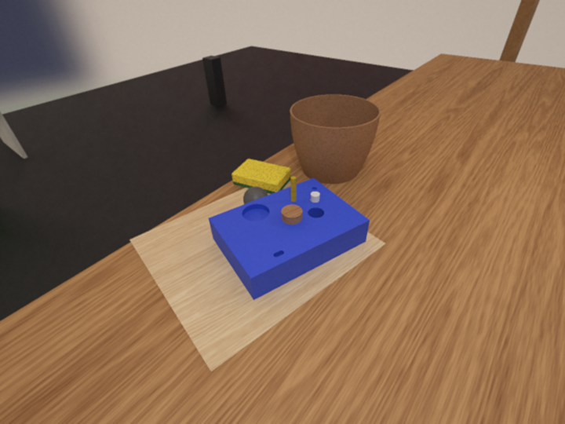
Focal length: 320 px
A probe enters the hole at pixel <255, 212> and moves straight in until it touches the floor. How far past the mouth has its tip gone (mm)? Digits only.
9
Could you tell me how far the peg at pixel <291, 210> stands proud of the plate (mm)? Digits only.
13
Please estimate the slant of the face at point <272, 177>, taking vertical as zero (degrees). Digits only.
90
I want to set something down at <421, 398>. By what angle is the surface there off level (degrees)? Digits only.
0
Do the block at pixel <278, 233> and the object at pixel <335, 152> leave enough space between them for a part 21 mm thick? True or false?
True
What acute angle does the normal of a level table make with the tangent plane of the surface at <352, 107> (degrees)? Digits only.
4
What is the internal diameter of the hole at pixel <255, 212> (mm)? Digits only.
41
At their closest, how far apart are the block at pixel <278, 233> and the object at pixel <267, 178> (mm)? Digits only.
42
